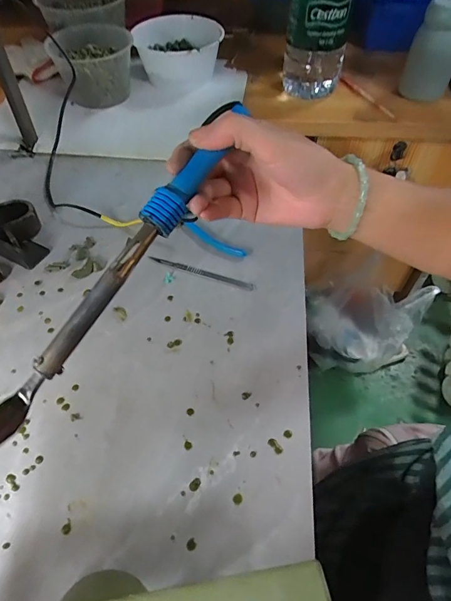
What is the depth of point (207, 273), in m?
0.492
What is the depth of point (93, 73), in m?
0.675
